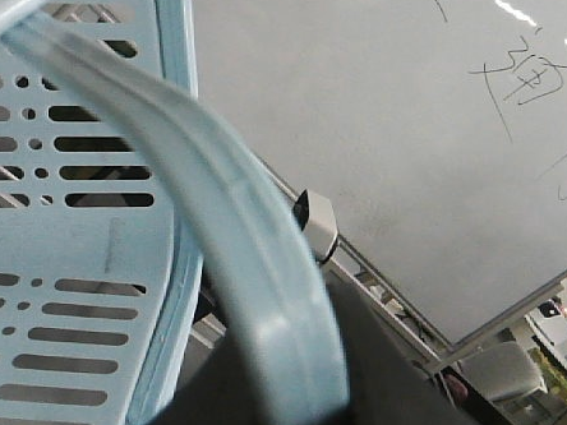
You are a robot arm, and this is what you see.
Operator: pixel [9, 152] further than 13 cm from cam
Yes or no?
Robot: yes
Operator: How far into the scene is pixel [170, 263], counting from the camera?
Robot: about 33.9 cm
Operator: From where the camera sits, does pixel [47, 65] lie nearer than pixel [488, 130]? Yes or no?
Robot: yes
Operator: Is pixel [38, 271] at less than 20 cm from the camera? Yes or no?
Robot: no
Operator: Quick one: depth of pixel [452, 21]?
Robot: about 110.9 cm
Operator: How far is it from pixel [452, 21] over to pixel [488, 130]?
Robot: about 23.3 cm
Operator: I want to know how far pixel [479, 105] is from the camera.
Robot: about 118.7 cm
Operator: What is the Euclidean distance between pixel [47, 65] and pixel [38, 271]?
Robot: about 23.2 cm
